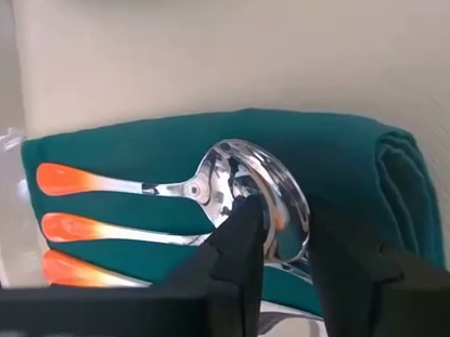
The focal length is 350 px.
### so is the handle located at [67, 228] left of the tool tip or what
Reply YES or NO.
YES

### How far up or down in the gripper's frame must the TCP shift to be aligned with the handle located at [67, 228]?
down 5.2 centimeters

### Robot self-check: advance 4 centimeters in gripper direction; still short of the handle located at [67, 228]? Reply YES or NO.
YES

